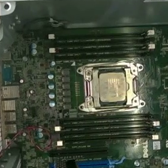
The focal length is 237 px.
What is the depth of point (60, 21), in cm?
31.9
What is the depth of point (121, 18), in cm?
31.4
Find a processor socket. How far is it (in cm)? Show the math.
Position in the image: (112, 86)
Endpoints: (84, 88), (137, 85)
Size in the image = √((137 − 84)² + (88 − 85)²) = 53 px
Physical size ≈ 8.1 cm
Depth = focal length × physical size ÷ size in the image = 237 × 8.1 ÷ 53 = 36.2 cm
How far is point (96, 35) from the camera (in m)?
0.357
